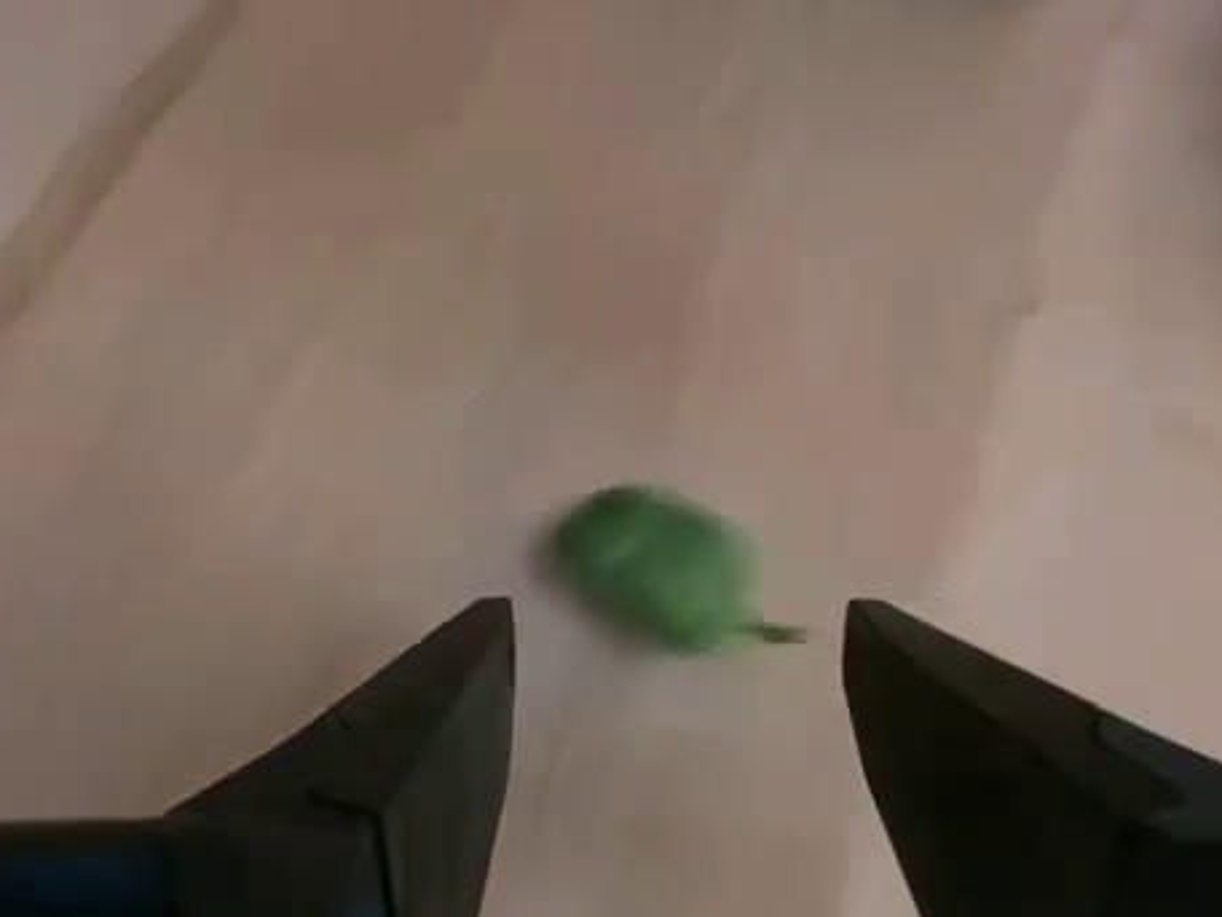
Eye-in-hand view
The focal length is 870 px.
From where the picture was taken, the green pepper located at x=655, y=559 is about 151 mm away.
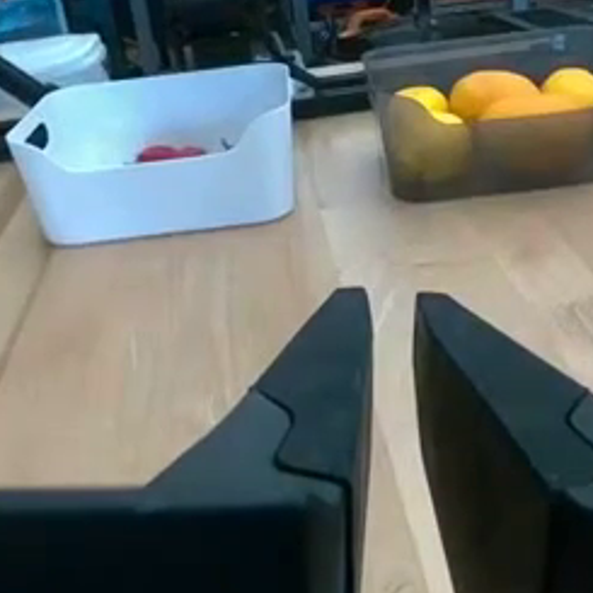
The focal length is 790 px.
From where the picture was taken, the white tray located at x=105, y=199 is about 532 mm away.
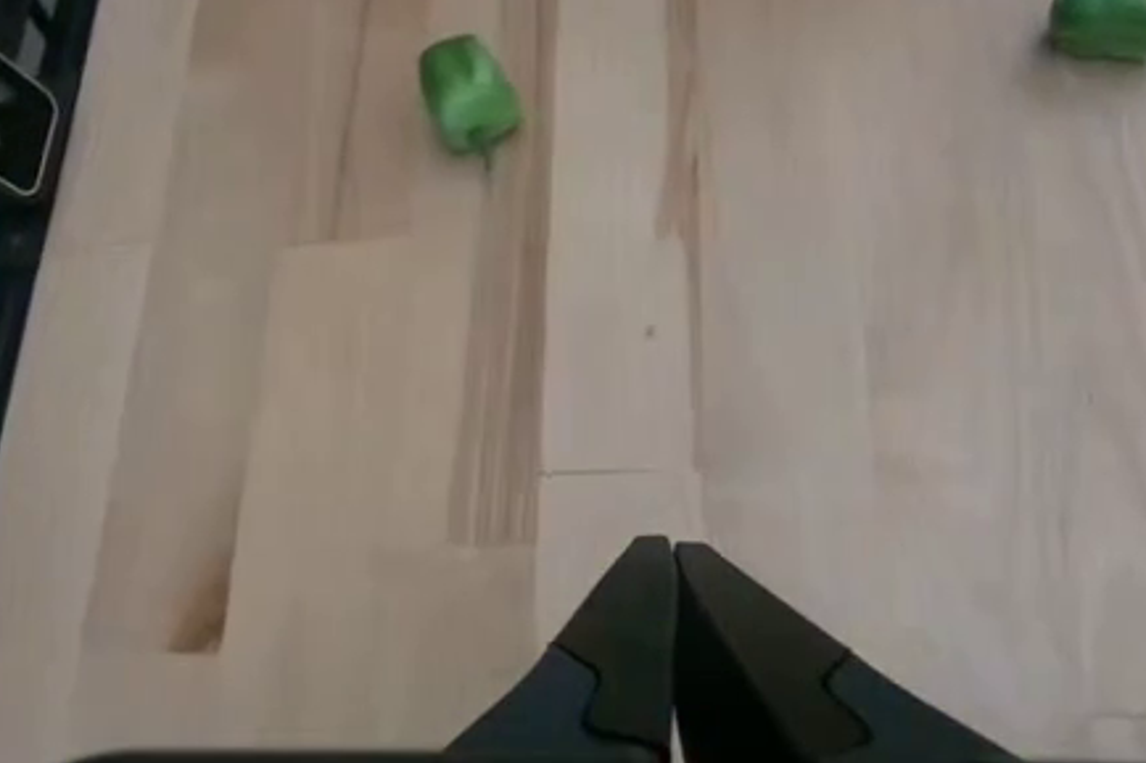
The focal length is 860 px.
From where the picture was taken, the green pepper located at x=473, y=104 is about 266 mm away.
